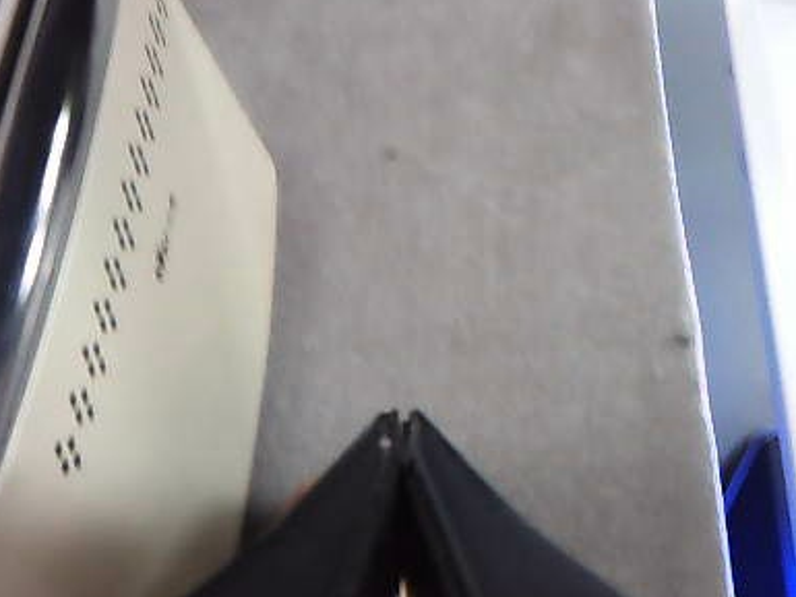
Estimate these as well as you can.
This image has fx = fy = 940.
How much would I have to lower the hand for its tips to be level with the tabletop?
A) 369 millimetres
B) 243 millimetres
B) 243 millimetres
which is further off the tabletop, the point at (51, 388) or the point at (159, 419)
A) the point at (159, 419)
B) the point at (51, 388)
B) the point at (51, 388)
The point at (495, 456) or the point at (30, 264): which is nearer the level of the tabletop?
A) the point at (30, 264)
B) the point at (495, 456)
B) the point at (495, 456)
